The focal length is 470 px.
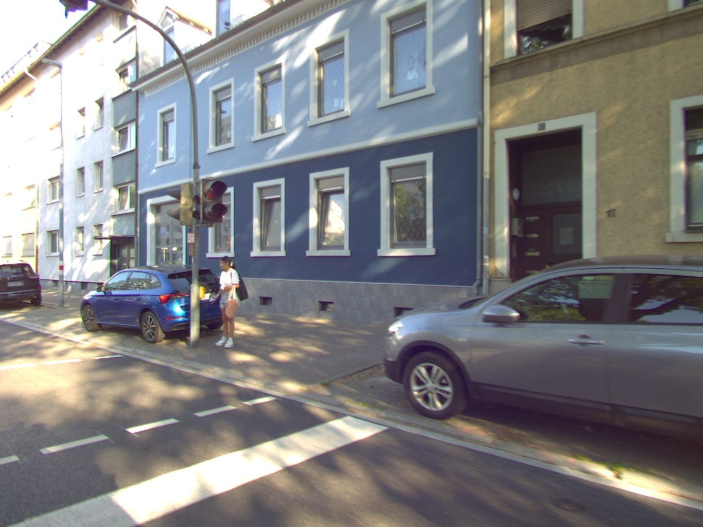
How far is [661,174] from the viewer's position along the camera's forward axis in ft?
25.1

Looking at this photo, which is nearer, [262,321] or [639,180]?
[639,180]

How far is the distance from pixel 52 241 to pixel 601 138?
85.8 ft

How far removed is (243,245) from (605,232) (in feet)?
30.7

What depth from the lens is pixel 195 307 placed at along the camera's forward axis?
8.26m

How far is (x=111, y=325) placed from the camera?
9927mm

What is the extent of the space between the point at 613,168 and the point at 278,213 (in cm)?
924

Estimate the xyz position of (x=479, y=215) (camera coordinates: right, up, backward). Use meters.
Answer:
(2.45, 0.92, -9.36)

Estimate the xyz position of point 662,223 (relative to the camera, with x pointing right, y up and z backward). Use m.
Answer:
(4.74, 0.61, -7.65)

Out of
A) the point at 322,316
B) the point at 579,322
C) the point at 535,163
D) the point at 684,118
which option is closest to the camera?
the point at 579,322

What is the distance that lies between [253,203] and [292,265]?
235cm

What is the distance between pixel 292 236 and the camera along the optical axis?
41.2ft

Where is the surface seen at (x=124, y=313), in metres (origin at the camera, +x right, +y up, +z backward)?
(-4.72, -1.02, -9.44)

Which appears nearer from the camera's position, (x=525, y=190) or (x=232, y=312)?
(x=232, y=312)

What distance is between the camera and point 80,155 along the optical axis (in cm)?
2135

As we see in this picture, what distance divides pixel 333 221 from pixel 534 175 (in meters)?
5.06

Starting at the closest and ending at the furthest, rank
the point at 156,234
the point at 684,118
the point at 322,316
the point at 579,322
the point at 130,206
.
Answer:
the point at 579,322, the point at 684,118, the point at 322,316, the point at 156,234, the point at 130,206

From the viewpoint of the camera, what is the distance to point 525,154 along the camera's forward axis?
9854 millimetres

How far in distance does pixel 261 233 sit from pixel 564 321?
10.5m

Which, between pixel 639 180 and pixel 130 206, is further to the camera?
pixel 130 206

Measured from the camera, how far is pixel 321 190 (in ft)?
39.9

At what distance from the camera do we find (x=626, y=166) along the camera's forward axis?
25.9 ft

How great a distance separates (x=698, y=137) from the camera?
7.55 metres
